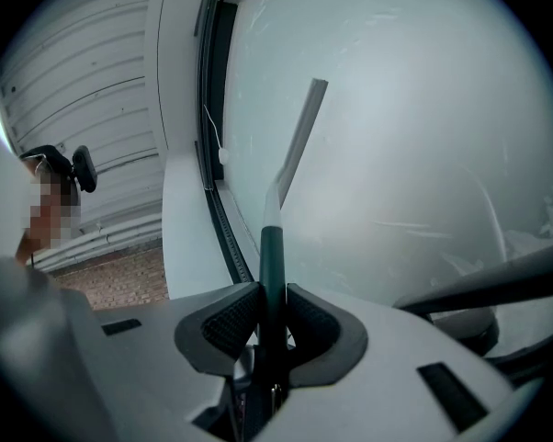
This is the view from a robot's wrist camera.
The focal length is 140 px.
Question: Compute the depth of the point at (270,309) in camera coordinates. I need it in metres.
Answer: 0.090 m

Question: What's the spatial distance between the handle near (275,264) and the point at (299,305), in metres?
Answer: 0.035 m

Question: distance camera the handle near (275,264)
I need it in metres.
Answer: 0.104 m

